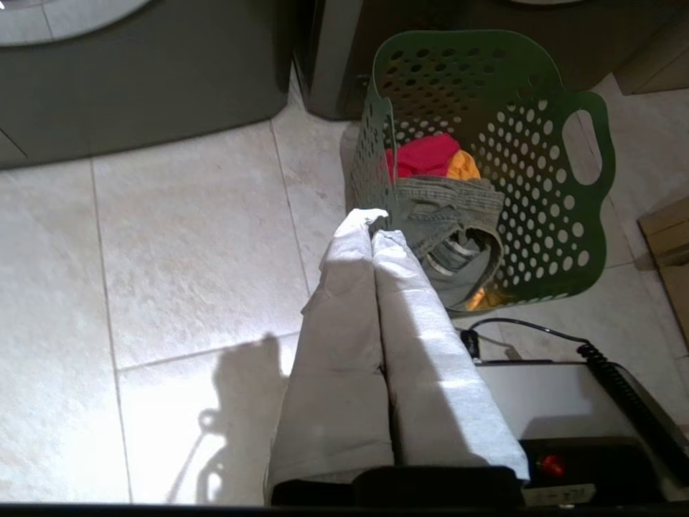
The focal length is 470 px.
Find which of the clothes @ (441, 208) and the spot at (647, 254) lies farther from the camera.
the spot at (647, 254)
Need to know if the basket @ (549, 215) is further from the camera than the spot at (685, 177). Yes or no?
no
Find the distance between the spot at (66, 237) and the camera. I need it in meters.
~0.768 meters
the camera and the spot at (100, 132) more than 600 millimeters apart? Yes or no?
yes
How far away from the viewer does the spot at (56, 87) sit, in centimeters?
~62.6 centimeters
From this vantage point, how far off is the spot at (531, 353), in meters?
~0.860 meters
